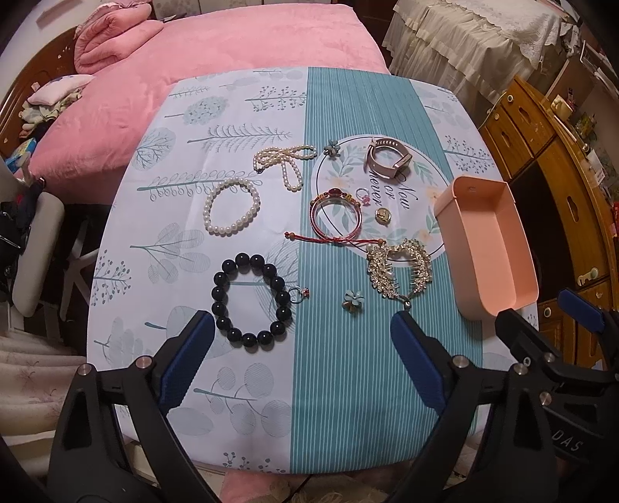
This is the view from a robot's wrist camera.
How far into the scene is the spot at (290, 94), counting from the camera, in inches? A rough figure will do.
about 14 in

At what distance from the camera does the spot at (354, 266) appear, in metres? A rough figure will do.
about 0.25 m

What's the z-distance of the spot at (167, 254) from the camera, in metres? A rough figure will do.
about 0.24 m

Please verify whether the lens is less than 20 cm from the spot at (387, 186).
nope

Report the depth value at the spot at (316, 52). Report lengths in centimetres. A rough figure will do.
about 66 cm

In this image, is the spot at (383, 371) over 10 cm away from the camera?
yep

